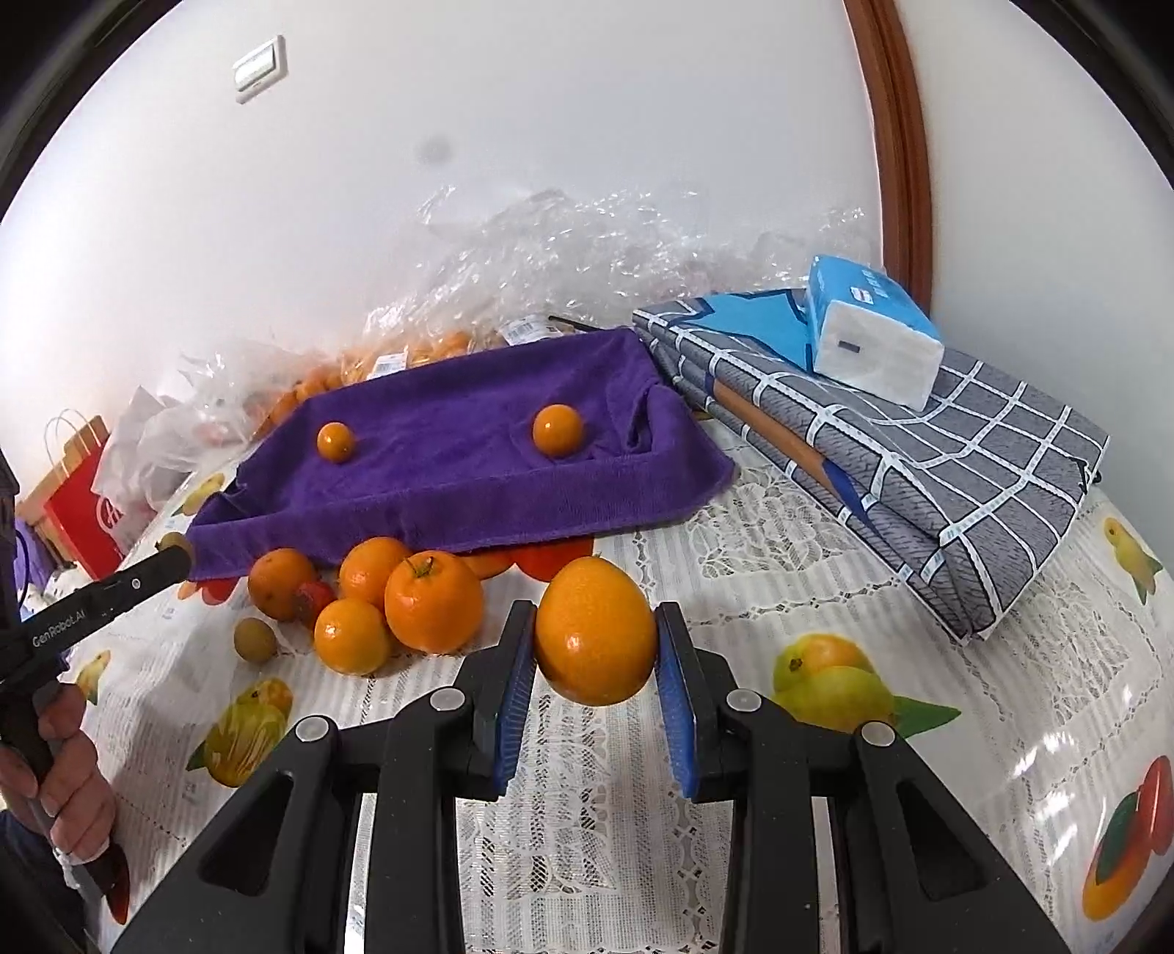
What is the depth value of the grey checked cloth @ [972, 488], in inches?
The grey checked cloth @ [972, 488] sits 6.3 inches from the camera.
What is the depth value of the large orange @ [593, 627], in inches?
The large orange @ [593, 627] sits 4.0 inches from the camera.
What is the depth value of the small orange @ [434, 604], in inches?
The small orange @ [434, 604] sits 6.3 inches from the camera.
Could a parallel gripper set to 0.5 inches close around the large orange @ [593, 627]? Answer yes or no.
no
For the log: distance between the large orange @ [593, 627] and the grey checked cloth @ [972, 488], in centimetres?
The large orange @ [593, 627] and the grey checked cloth @ [972, 488] sit about 19.2 centimetres from each other.
